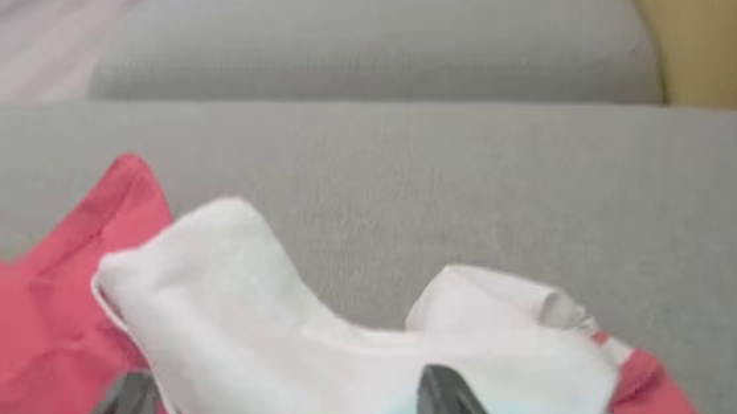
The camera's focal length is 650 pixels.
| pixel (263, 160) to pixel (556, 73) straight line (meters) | 0.336 |
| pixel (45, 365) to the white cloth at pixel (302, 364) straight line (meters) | 0.100 |
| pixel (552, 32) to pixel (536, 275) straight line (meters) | 0.410 |
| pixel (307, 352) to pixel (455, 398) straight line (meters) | 0.072 |
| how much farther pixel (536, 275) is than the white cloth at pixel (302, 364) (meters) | 0.126 |
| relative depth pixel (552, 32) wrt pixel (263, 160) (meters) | 0.264 |
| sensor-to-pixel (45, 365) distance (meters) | 0.198 |
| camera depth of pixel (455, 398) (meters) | 0.097 |
